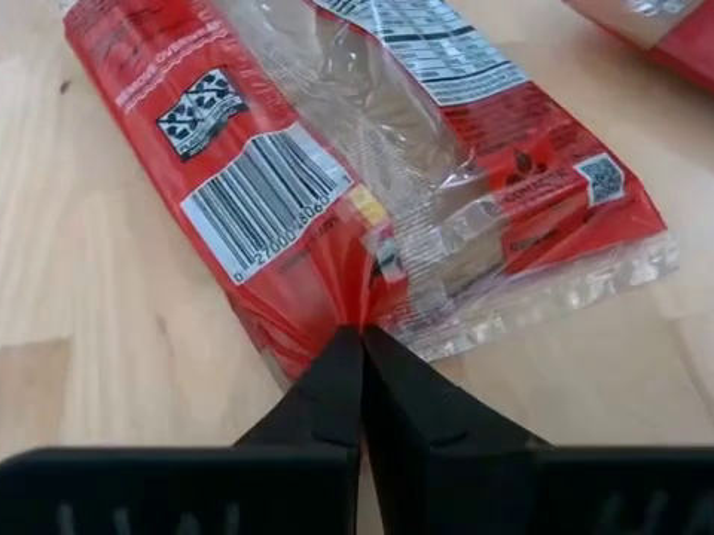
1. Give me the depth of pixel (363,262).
10.9 cm
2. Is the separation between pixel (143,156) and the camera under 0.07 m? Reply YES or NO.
NO
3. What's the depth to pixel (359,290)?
10.8 cm
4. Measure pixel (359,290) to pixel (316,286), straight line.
1.0 cm
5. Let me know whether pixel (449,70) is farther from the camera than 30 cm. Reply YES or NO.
NO
